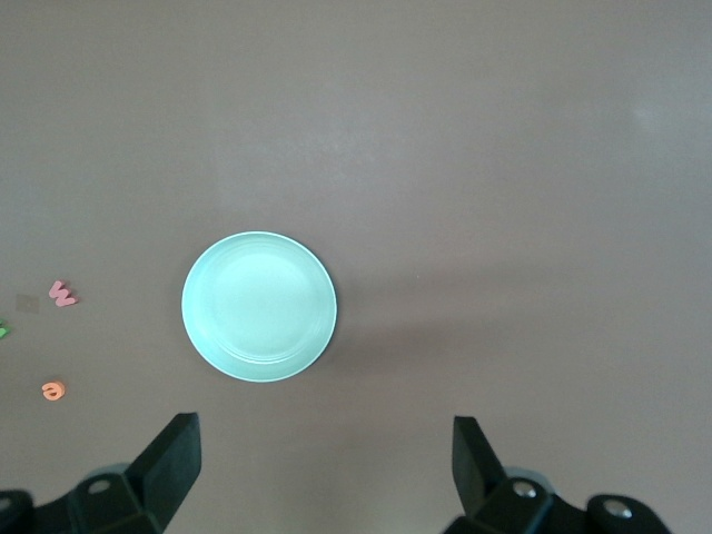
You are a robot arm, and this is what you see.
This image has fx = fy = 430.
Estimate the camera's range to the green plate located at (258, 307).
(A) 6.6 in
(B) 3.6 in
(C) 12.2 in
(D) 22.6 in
(D)
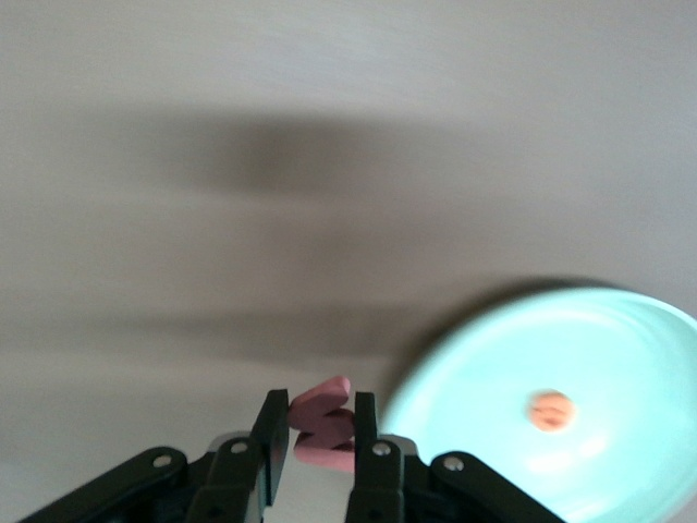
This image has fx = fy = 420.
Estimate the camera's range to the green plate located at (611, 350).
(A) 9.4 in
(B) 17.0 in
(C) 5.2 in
(A)
